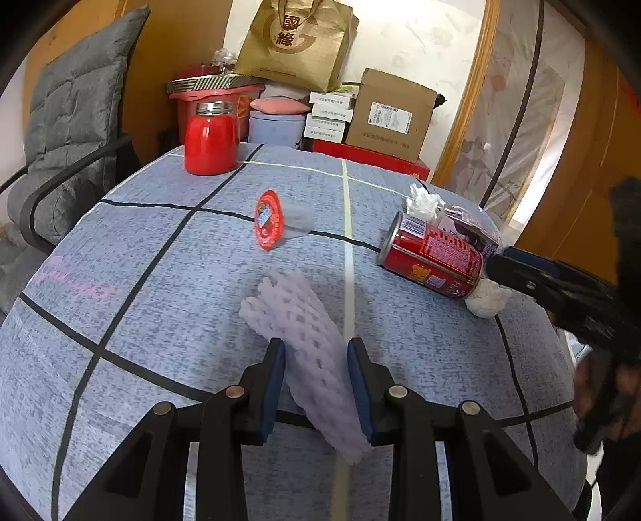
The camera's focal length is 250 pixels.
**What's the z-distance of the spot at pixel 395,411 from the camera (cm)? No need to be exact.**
7

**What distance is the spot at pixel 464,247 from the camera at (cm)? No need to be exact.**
18

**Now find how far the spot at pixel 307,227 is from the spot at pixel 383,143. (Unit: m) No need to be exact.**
0.61

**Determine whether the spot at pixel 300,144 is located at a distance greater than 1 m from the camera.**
no

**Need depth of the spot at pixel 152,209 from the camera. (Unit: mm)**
213

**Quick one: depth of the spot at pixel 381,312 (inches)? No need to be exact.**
7

